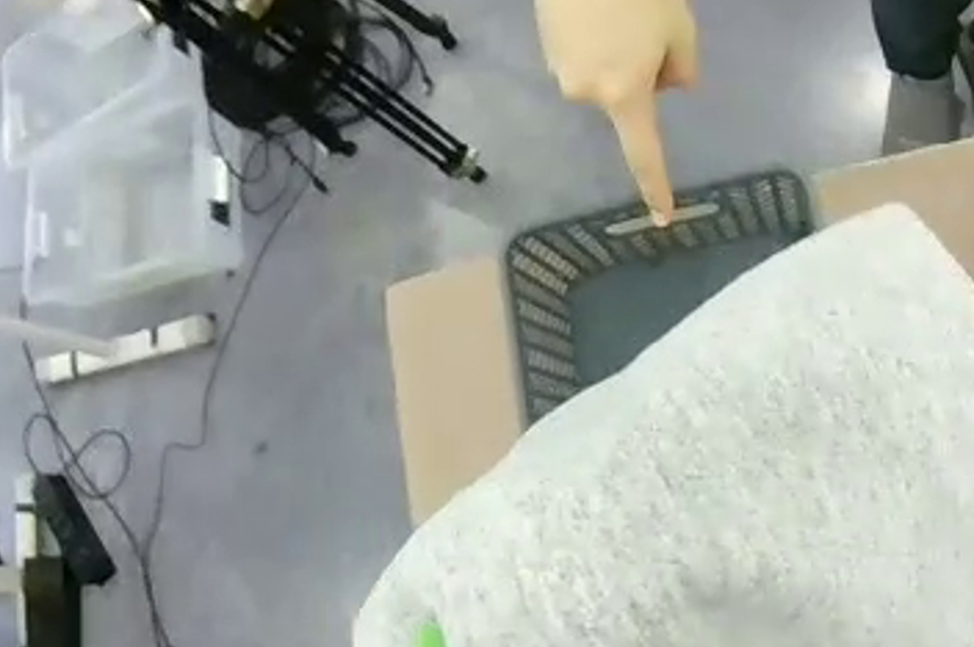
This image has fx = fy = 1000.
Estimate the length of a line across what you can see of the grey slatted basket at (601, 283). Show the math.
Real size ≈ 21.8 cm
Edge pixels: (515, 336), (783, 171)
Apparent size = √((783 - 515)² + (336 - 171)²) = 315 px
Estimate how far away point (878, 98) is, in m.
1.544
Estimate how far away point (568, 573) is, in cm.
12.6
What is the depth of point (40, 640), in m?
2.087
